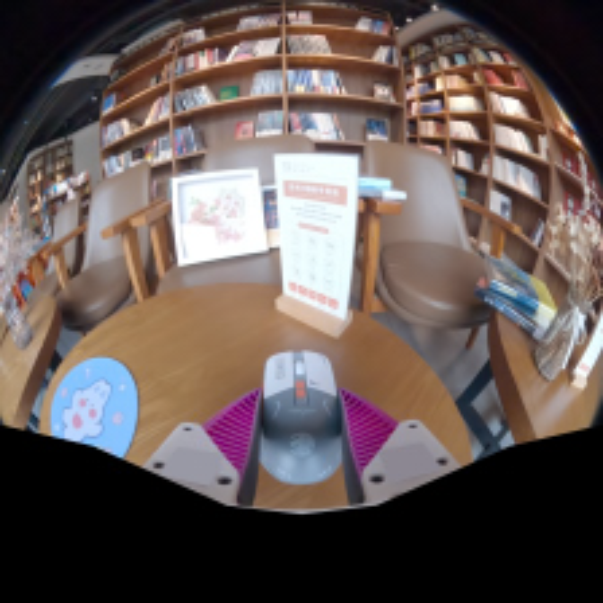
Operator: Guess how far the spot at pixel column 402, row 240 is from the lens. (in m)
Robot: Approximately 0.826 meters.
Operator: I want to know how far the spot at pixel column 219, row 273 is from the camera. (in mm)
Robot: Depth: 618 millimeters.
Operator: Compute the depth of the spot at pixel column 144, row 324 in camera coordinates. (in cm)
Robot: Looks like 31.9 centimeters.
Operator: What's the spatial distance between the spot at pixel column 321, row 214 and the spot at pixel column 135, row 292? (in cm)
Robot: My estimate is 73.4 centimeters.
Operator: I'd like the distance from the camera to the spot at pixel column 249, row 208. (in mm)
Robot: Approximately 697 millimeters.
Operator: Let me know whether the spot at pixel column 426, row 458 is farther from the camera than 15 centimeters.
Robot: no
